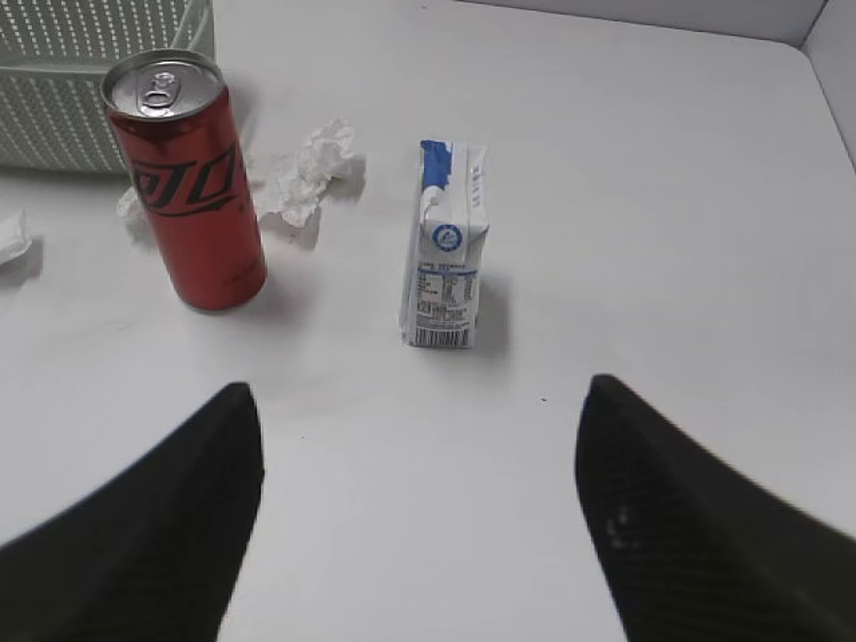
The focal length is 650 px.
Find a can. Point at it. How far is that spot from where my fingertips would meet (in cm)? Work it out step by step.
Where the fingertips would meet: pixel (424, 434), depth ~ 12.1 cm
Can: pixel (167, 103), depth ~ 29.3 cm
Ahead = object depth - fingertip depth = 29.3 - 12.1 = 17.2 cm
Right of the fingertips ~ -11.5 cm
Down from the fingertips ~ -11.1 cm
Total distance = sqrt(ahead**2 + right**2 + down**2) = sqrt(17.2**2 + (-11.5)**2 + (-11.1)**2) = 23.5 cm
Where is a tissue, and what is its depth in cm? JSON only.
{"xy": [16, 241], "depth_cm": 39.9}
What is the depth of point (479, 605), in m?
0.299
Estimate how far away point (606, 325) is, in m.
0.408
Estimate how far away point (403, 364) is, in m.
0.380
